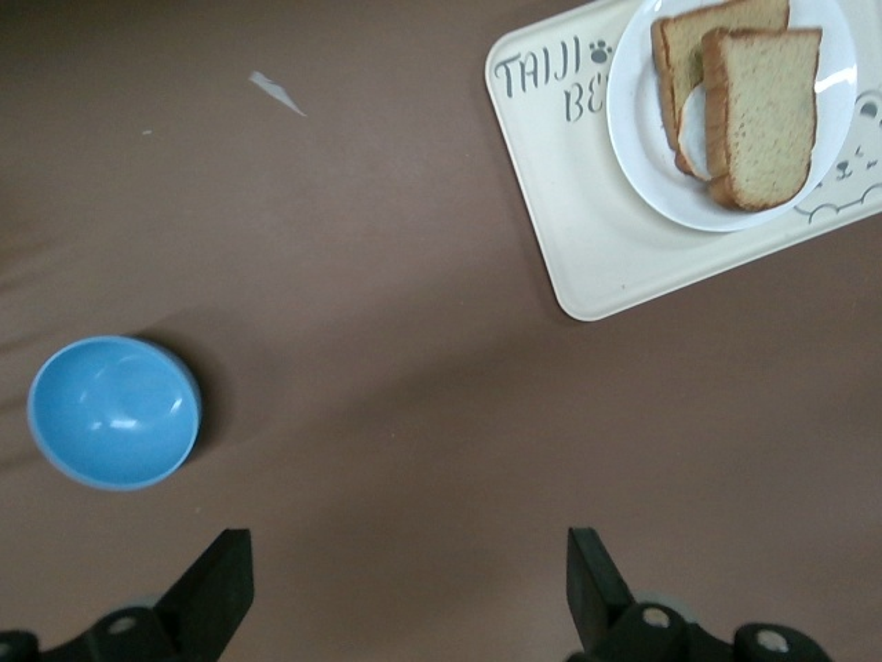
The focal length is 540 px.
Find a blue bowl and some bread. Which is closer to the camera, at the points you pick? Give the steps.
Blue bowl: at (115, 406), depth ≈ 48.3 cm
Bread: at (761, 113), depth ≈ 43.2 cm
Depths: 43.2 < 48.3
Closer: bread
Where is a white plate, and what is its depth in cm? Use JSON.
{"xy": [678, 196], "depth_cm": 49.5}
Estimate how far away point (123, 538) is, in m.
0.52
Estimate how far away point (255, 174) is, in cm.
47.0
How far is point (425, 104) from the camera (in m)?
0.47
